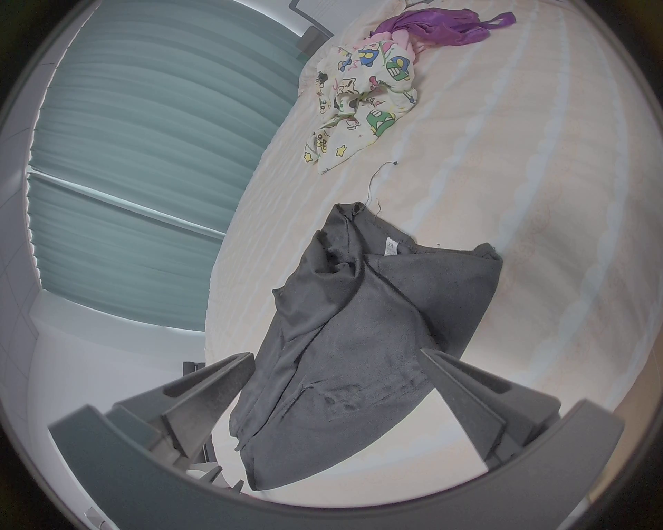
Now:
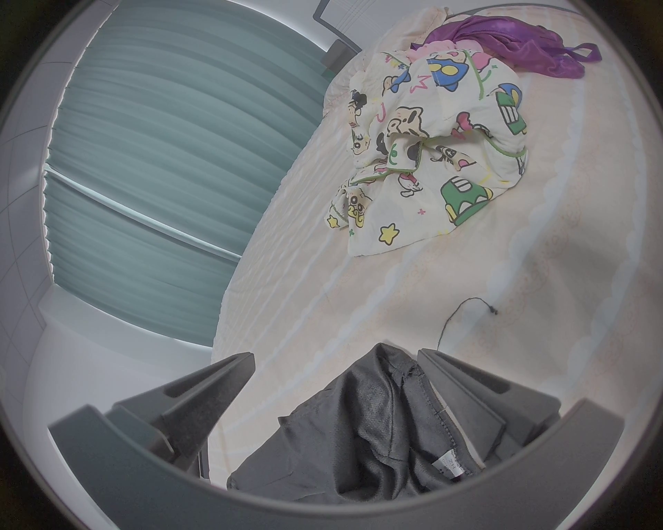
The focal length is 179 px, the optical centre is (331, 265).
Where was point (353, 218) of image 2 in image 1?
[320, 147]
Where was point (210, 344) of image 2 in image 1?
[203, 328]
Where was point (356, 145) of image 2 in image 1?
[322, 107]
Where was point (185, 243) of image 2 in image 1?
[172, 225]
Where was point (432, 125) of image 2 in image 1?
[360, 86]
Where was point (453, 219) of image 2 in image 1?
[374, 133]
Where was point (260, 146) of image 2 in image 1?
[240, 127]
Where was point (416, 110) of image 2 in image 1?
[352, 79]
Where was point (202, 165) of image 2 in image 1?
[186, 148]
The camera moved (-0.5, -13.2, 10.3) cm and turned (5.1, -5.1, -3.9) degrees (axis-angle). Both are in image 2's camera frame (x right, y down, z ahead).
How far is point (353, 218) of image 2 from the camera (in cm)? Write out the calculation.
Same point in image 1: (320, 147)
Lens distortion: too large to triangulate
Estimated depth ≈ 20.4 cm
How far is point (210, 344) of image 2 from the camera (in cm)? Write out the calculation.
Same point in image 1: (203, 328)
Lens distortion: too large to triangulate
Estimated depth ≈ 201.7 cm
